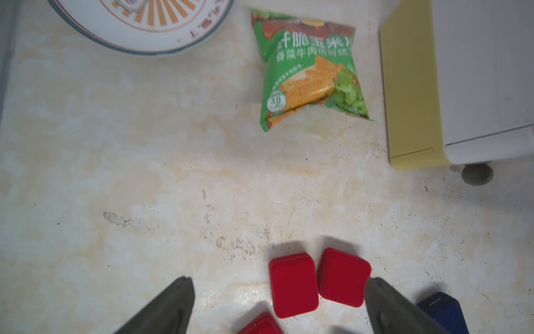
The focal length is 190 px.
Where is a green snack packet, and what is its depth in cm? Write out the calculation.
Position in the image: (304, 48)
Endpoints: (265, 69), (352, 58)
Apparent span = √((352 − 265)² + (69 − 58)²) = 88 px
Real span ≈ 9.2 cm
Depth = focal length × real span / apparent span = 190 × 9.2 / 88 = 19.9 cm
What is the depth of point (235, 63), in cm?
23.0
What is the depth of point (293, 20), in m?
0.206
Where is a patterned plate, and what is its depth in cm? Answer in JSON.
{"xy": [138, 27], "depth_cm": 20.7}
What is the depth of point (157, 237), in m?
0.209
